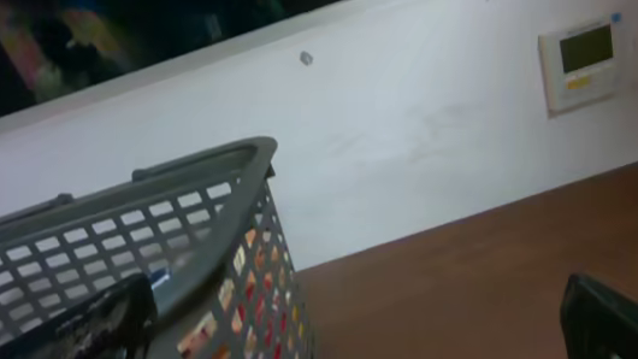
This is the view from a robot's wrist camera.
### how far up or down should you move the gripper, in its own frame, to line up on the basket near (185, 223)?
down 19.6 cm

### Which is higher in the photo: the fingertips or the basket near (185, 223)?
the basket near (185, 223)

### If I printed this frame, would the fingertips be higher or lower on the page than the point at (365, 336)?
higher

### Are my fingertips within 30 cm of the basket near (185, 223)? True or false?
false

